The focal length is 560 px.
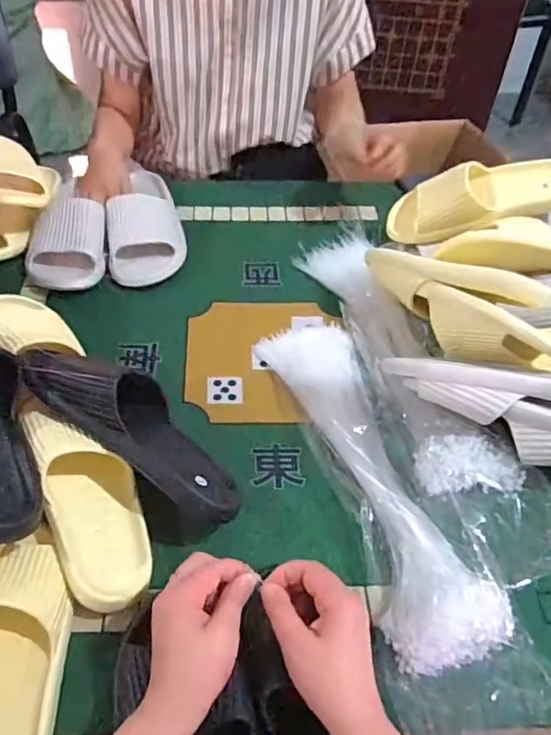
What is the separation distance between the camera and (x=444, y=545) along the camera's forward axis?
0.54 metres

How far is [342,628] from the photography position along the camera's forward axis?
0.40m

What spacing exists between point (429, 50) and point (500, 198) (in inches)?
74.45

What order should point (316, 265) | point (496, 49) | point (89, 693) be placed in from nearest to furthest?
point (89, 693) < point (316, 265) < point (496, 49)

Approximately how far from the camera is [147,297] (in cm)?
80.3

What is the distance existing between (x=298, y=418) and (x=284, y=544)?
0.17 m

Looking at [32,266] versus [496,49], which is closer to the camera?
[32,266]

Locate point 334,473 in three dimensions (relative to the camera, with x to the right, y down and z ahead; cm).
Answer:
(6.5, 11.7, 61.5)

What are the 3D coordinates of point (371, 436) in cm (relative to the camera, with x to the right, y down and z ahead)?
(11.0, 8.0, 64.3)

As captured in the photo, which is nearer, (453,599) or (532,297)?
(453,599)

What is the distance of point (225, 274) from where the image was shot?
86.2 centimetres

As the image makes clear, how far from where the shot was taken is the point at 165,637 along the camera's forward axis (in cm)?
39.8

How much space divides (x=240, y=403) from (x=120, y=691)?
350 millimetres

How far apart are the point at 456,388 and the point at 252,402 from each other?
0.24 metres

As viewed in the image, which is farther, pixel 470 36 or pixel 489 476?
pixel 470 36

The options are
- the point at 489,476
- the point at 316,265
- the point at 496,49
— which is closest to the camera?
the point at 489,476

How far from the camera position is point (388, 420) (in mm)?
655

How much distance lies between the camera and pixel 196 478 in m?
0.55

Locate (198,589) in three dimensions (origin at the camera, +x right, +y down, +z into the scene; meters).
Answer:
(-0.059, 0.171, 0.418)

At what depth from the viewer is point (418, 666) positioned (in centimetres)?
47.0

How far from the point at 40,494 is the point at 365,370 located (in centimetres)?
39.9

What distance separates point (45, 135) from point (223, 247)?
1929mm

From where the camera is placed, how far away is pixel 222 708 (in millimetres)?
418
